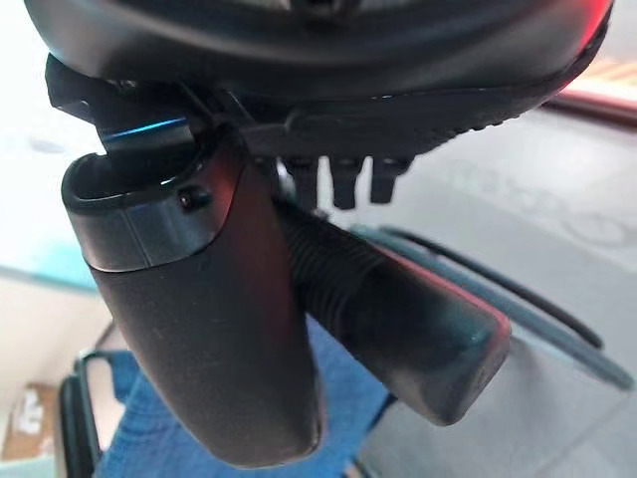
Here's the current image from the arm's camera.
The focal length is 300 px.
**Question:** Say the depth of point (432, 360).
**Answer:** around 2.6 inches

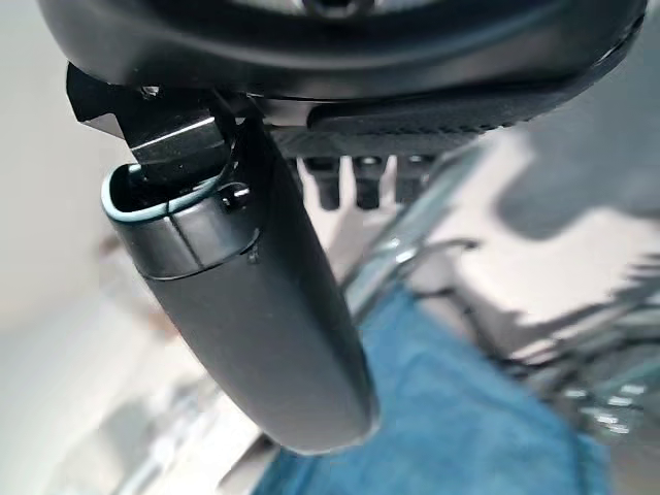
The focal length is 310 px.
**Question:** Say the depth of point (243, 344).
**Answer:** around 2.9 inches

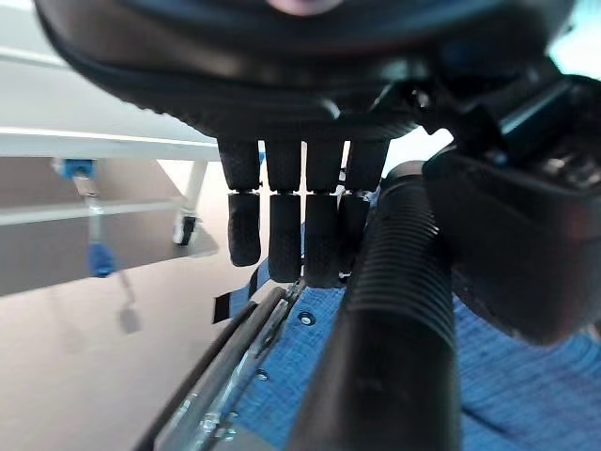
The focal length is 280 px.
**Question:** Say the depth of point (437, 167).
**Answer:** around 2.5 inches

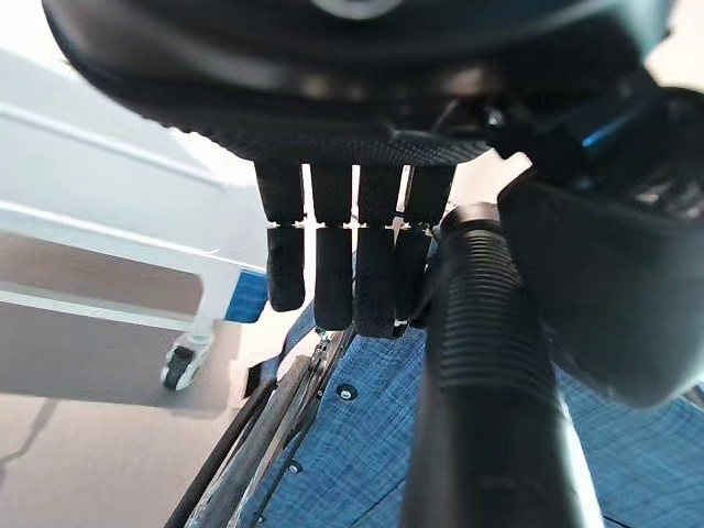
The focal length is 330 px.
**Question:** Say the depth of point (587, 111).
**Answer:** around 2.2 inches

